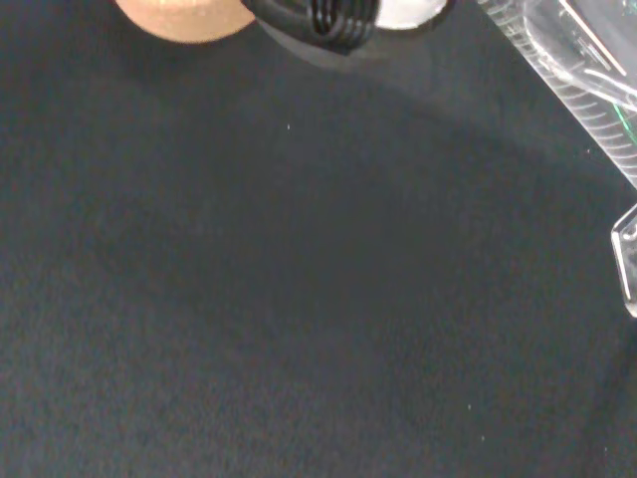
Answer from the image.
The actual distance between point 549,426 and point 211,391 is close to thirteen centimetres.
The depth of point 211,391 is twenty-four centimetres.
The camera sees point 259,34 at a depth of twenty-seven centimetres.
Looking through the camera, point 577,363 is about twenty-four centimetres away.
